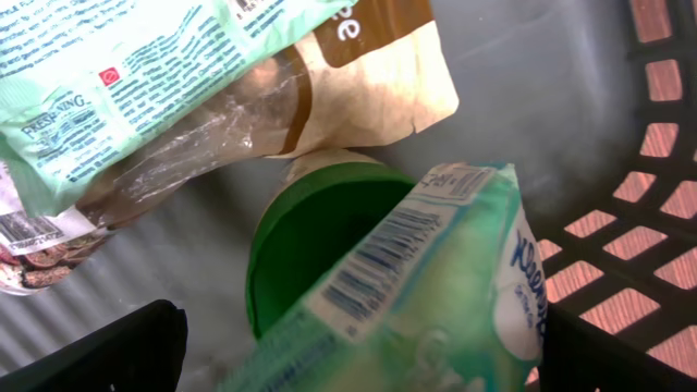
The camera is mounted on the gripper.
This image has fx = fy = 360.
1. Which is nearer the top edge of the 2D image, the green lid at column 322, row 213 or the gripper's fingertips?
The green lid at column 322, row 213
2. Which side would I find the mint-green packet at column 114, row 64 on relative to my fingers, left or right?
Left
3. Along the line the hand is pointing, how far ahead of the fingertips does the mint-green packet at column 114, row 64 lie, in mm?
Around 45 millimeters
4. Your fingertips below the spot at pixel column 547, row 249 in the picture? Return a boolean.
True
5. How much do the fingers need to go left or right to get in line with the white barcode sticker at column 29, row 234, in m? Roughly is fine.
Left: 0.12 meters
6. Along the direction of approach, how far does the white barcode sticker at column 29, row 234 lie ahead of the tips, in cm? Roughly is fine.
Around 4 centimeters
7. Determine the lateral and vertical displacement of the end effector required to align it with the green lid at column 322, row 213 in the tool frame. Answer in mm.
Left: 6 millimeters, up: 27 millimeters
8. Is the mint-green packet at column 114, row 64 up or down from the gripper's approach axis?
Up
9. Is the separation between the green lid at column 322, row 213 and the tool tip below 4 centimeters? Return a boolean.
True
